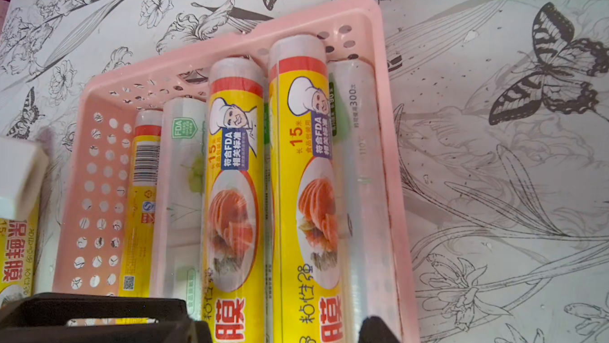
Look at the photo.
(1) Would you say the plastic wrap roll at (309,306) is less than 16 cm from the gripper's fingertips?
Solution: yes
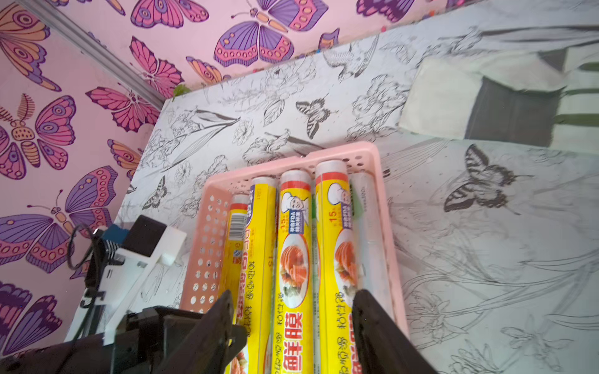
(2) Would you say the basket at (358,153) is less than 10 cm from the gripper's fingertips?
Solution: no
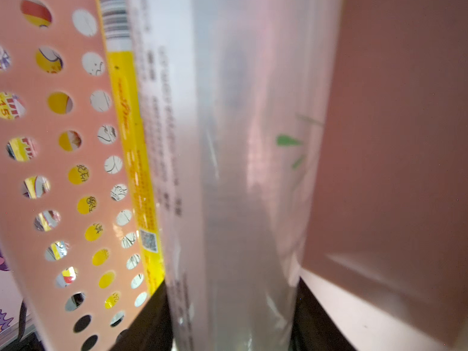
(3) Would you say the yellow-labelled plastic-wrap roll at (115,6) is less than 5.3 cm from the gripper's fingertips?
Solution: no
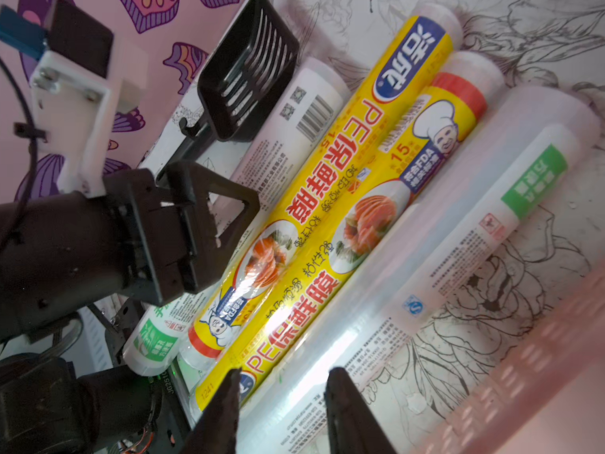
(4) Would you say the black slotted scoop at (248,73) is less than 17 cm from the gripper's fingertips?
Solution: no
